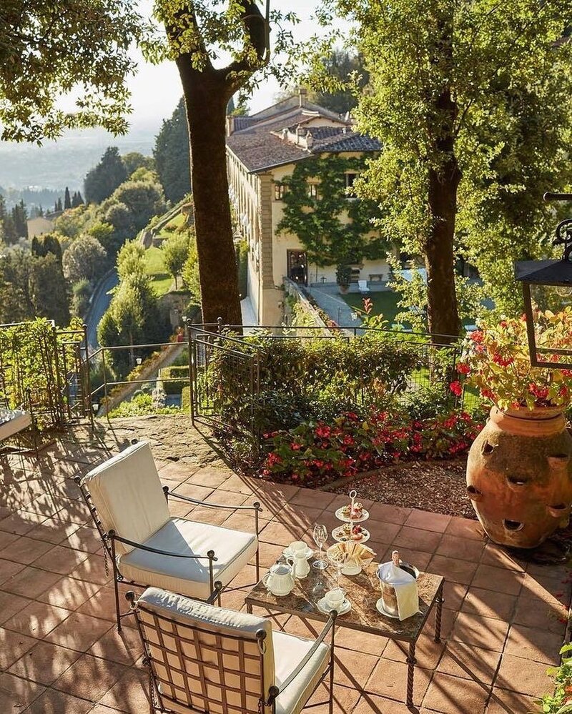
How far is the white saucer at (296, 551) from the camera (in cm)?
409.8
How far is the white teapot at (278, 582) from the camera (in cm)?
384.6
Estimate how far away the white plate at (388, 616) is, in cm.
371.1
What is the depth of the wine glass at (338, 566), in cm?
407.0
